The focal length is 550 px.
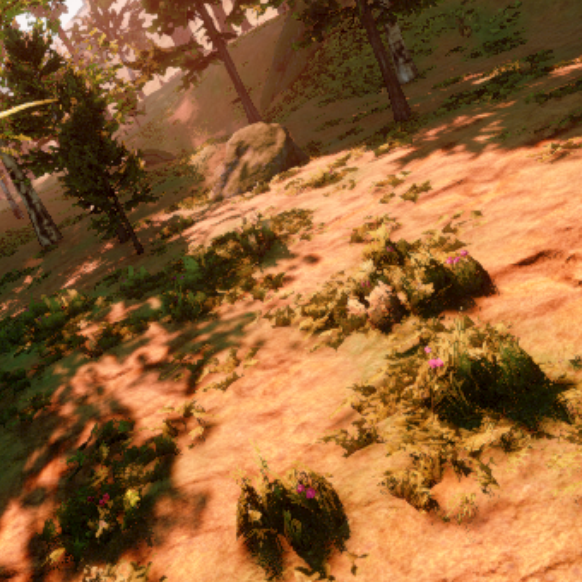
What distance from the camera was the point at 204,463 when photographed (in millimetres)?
4470

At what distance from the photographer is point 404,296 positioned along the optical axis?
5.54 m

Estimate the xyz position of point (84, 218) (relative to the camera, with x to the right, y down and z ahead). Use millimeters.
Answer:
(-8414, -2964, 21123)

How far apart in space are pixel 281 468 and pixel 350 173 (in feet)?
27.0

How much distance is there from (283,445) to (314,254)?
404 centimetres

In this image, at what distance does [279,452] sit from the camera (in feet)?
13.9

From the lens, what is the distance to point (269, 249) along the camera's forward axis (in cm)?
891

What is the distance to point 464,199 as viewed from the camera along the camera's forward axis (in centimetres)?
752

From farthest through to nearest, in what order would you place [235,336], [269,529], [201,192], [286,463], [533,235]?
[201,192], [235,336], [533,235], [286,463], [269,529]

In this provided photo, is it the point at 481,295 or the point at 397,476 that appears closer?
the point at 397,476

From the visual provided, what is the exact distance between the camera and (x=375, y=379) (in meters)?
4.61

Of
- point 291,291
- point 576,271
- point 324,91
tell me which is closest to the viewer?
point 576,271

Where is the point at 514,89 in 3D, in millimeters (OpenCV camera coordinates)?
(4451, -4139, 11915)

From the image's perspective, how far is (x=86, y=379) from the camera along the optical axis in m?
7.00

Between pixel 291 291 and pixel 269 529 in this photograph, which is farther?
pixel 291 291

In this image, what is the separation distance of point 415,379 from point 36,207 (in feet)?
56.4

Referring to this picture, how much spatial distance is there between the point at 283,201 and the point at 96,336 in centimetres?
513

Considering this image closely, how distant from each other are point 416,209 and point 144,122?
3501 cm

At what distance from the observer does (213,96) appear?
32.3 meters

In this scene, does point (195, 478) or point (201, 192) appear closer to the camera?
point (195, 478)

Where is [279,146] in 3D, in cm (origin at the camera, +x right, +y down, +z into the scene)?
(-39, -392, 1479)

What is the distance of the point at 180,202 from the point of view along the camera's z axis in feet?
54.1

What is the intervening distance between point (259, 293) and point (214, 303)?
2.54 feet
